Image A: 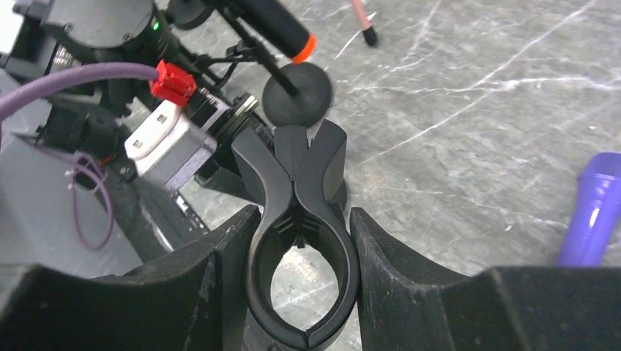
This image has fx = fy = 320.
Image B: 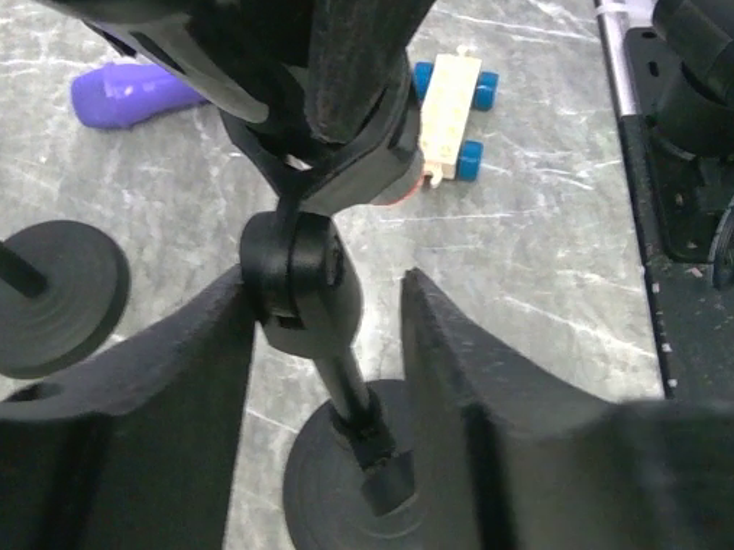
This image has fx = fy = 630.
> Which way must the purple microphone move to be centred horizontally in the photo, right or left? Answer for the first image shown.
Left.
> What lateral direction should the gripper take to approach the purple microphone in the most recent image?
Left.
